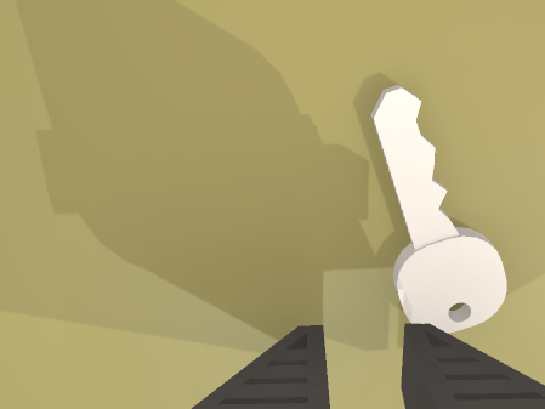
How far away from the viewer does point (169, 330) sit, in inches? Just the number.
4.1
Please report the distance between the lens and the key at (436, 244). Give it in inches. Just the number.
3.7
What's the z-distance of point (505, 138) from the camera, in inches? Just the number.
3.6
Tell me how far into the scene point (175, 41) sits, measured from the camera. Give it in inches. Just the number.
3.4
please estimate depth for point (61, 181)
Give it in inches. Just the number.
3.7
In this picture, how far from the camera is point (350, 204), in inches? Just the number.
3.7
